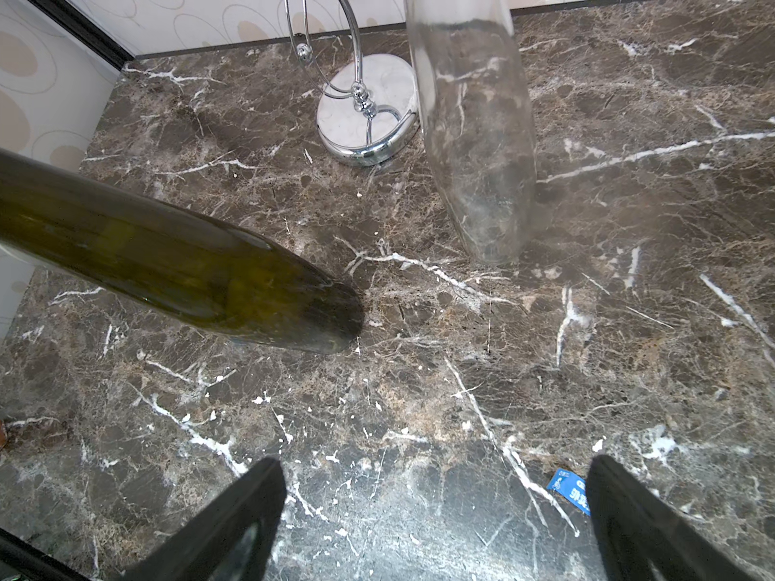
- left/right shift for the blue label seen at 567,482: Right: 11 cm
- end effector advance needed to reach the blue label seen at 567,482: 12 cm
